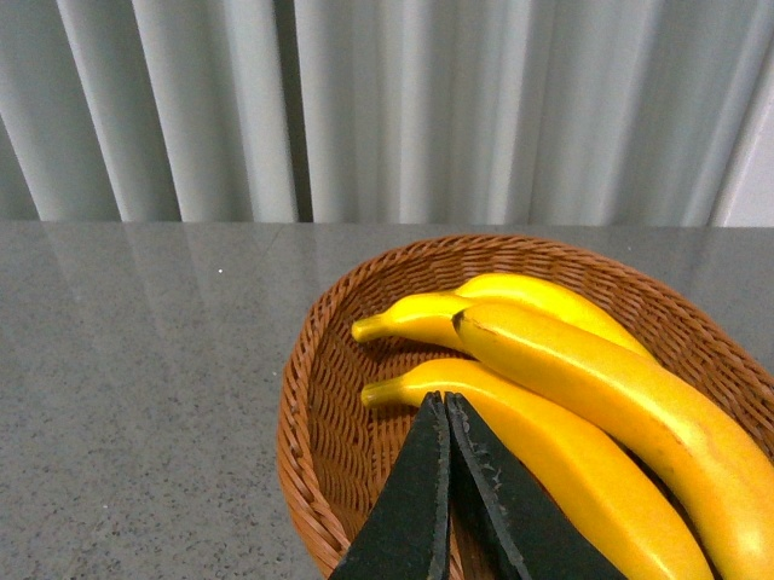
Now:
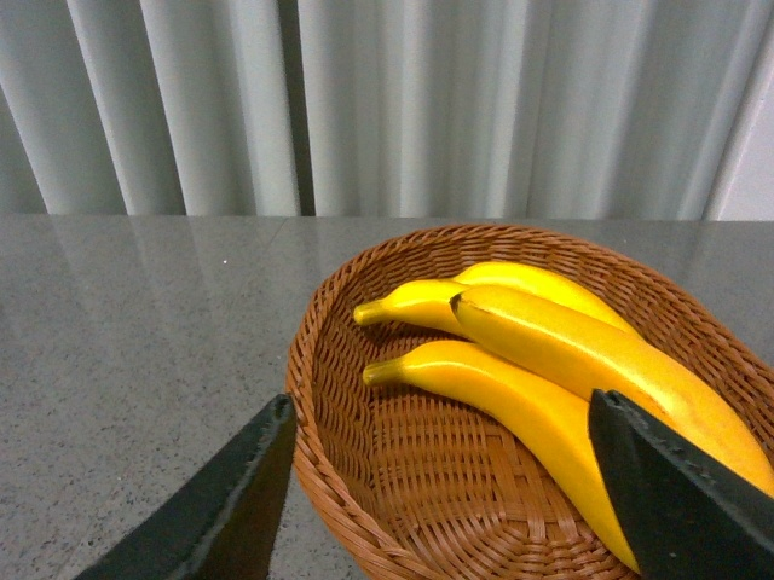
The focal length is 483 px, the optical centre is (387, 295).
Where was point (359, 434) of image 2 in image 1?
[357, 459]
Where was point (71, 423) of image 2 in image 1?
[57, 445]
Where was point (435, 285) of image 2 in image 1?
[436, 299]
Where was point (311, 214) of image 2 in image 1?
[309, 220]
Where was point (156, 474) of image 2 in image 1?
[145, 501]
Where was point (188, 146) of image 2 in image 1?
[182, 152]
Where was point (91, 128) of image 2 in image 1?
[84, 133]
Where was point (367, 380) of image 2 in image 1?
[365, 401]
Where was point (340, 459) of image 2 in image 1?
[337, 490]
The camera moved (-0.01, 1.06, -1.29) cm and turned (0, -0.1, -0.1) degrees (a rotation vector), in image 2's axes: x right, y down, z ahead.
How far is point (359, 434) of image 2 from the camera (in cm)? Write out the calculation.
Match in image 1: (357, 459)
Lens distortion: small
Without the rotation = (357, 459) rotated by (0, 0.1, 0.1) degrees = (358, 459)
Parallax in y = 459 - 434 = 25 px
Pixels from centre = 459 - 295 = 164 px
Depth = (focal length * move down - pixels from centre * move ahead) / parallax = (483 * 1.06 - 164 * (-1.29)) / 25 = (511.98 - (-211.56)) / 25 = 723.54 / 25 = 28.9 cm
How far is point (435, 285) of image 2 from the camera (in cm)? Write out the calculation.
Match in image 1: (436, 299)
Lens distortion: small
Without the rotation = (436, 299) rotated by (0, 0.1, 0.1) degrees = (437, 299)
Parallax in y = 299 - 285 = 14 px
Pixels from centre = 299 - 295 = 4 px
Depth = (focal length * move down - pixels from centre * move ahead) / parallax = (483 * 1.06 - 4 * (-1.29)) / 14 = (511.98 - (-5.16)) / 14 = 517.14 / 14 = 36.9 cm
